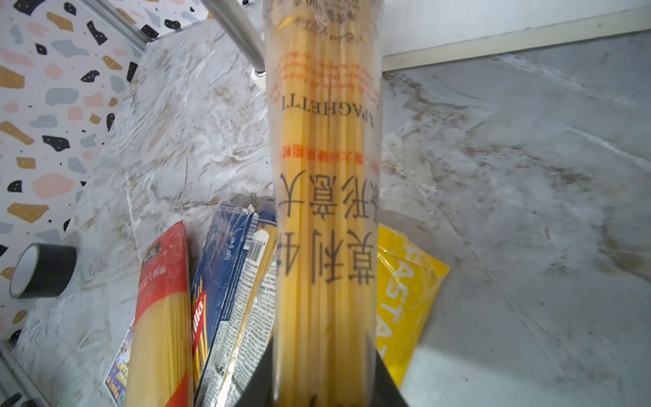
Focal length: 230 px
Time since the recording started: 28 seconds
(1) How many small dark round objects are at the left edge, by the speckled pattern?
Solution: There is one.
(2) How far is point (331,315) located from the held pack at (324,176), in metres? Format: JSON
Solution: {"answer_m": 0.037}
(3) Estimate the camera's range to the held pack at (324,176). In metres, please. Format: JSON
Solution: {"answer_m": 0.069}
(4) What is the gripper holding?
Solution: It is holding a clear plastic pack of spaghetti.
(5) Which is farther away in this picture, point (331,315) or point (501,199)? Format: JSON
Solution: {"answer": "point (501,199)"}
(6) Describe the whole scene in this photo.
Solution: The camera looks down at a grey marbled surface with several pasta packages on it, some red and yellow and others dark blue. A clear package of long yellow pasta is close to the camera in the middle. A surface with a colourful speckled pattern is on the left, with a small dark round object near it.
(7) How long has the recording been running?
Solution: It has been running for 28 seconds.
